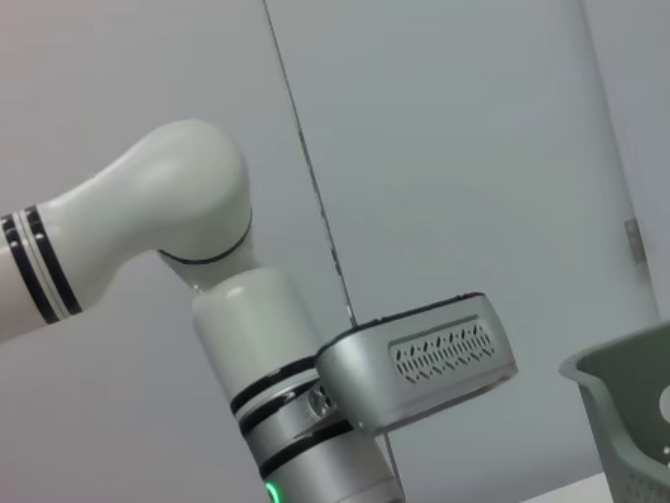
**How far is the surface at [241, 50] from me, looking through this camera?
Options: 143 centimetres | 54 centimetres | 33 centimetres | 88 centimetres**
88 centimetres

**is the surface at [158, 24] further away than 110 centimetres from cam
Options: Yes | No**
No

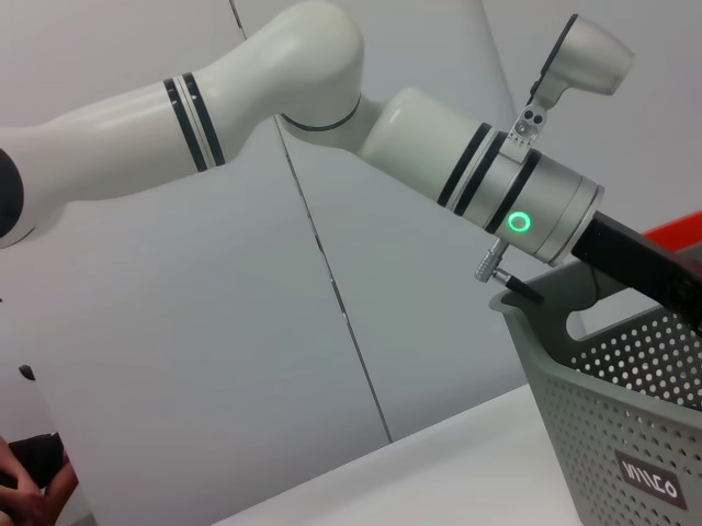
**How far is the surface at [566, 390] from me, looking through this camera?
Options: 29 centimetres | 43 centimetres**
43 centimetres

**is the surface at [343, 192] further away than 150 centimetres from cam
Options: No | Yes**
No

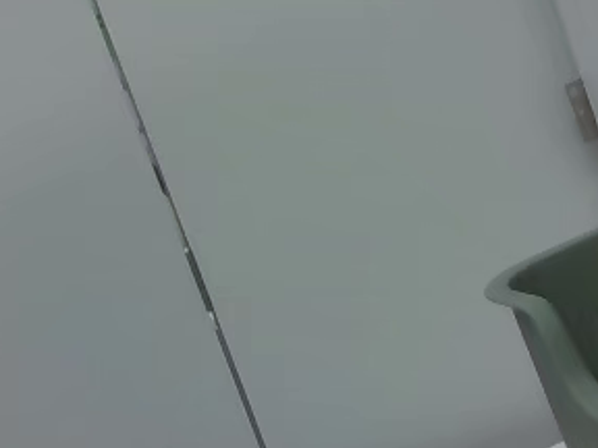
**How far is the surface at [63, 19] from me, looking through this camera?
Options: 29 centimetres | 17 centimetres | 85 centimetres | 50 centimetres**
85 centimetres

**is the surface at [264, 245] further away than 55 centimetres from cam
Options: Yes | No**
Yes

